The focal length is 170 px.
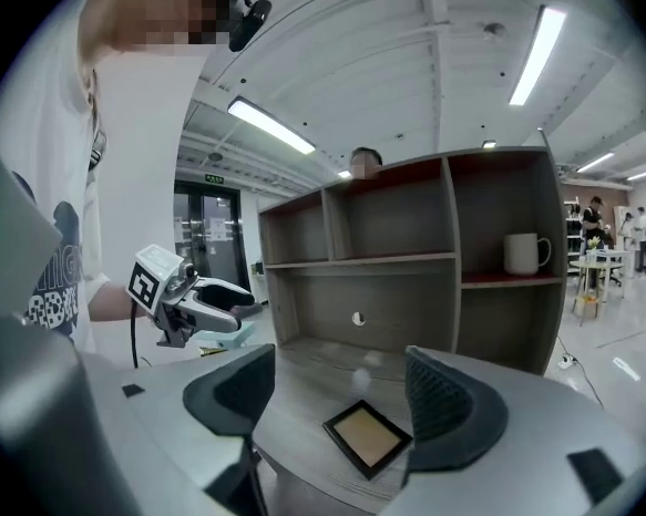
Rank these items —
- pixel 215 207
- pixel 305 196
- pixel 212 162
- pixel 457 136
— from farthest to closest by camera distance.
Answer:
pixel 215 207 > pixel 212 162 > pixel 457 136 > pixel 305 196

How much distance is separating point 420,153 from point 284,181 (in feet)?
9.987

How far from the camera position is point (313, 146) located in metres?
1.988

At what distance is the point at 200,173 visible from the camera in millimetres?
2400

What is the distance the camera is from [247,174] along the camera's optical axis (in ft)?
10.746

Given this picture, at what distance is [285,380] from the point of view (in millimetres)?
437

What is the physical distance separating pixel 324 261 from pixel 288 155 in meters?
3.018

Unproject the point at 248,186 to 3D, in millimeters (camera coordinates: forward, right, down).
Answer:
(3592, -1724, -1653)

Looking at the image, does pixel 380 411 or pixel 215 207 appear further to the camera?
pixel 215 207

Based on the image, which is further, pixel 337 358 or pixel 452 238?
pixel 337 358

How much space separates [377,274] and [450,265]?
217mm

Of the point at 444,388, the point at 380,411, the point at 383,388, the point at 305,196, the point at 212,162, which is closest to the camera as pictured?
the point at 444,388

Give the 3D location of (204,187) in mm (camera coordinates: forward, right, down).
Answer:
(2871, -2371, -1409)

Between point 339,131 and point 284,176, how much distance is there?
1.513 meters

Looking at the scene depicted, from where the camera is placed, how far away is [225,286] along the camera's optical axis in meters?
0.299

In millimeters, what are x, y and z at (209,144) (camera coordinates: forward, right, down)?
(1942, -1653, -1647)

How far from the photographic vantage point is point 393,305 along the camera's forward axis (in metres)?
0.498

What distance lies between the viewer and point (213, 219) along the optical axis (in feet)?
9.946

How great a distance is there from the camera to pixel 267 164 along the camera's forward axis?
285.8 cm

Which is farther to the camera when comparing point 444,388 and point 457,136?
point 457,136

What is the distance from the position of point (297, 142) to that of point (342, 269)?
198.7 cm

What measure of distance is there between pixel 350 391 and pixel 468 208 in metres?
0.588

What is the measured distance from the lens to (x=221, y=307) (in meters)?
0.300
